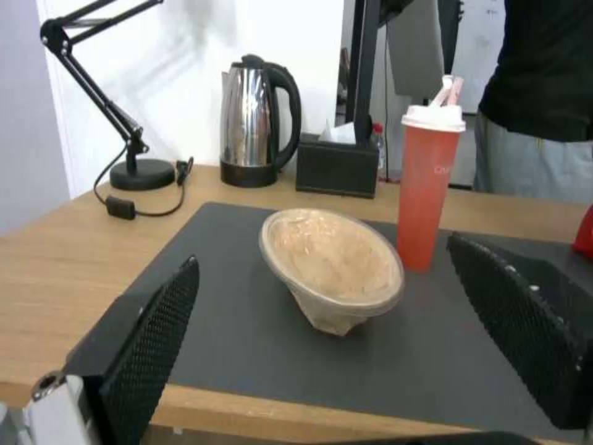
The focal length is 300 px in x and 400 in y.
Prompt: The surface at (314, 233) is how far from the camera? Round it. Tell me briefly.
Response: About 45 cm from the camera.

Prompt: How far are the surface at (519, 214) and the surface at (527, 415) from each other? Round it. Tell me briefly.
Response: They're about 61 cm apart.

Prompt: In terms of depth, which comes first from the camera: the surface at (519, 214) or the surface at (527, 415)? Tell me briefly.
Response: The surface at (527, 415) is in front.

Prompt: The surface at (328, 276) is how far from the camera? Round it. Tell me briefly.
Response: Maybe 41 cm.

Prompt: Tell me how far into the scene the surface at (500, 386) sits, measured from the camera. Round it. Tell me briefly.
Response: Roughly 31 cm from the viewpoint.

Prompt: In three-dimensional space, how far apart are the surface at (314, 233) and the surface at (500, 386)? Round it. Tell me briefly.
Response: I get 26 cm.

